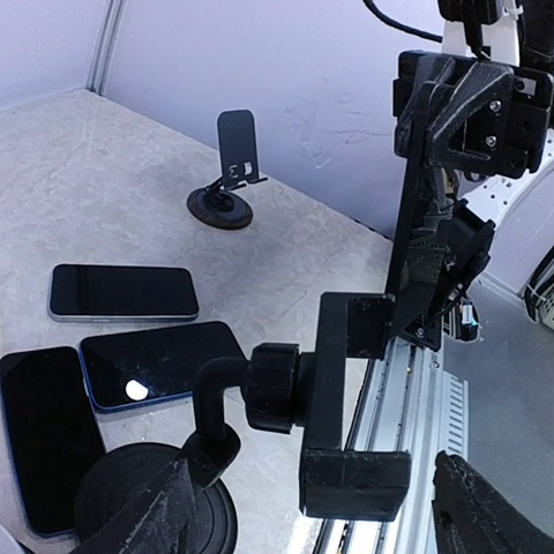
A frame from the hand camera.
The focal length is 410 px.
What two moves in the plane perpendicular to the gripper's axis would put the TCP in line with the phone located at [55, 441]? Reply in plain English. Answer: To line the gripper up with the phone located at [55, 441] in its own frame, it should move 7.1 inches left and 4.7 inches down.
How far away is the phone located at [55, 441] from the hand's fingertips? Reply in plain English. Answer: The phone located at [55, 441] is located 9.3 inches from the end effector's fingertips.
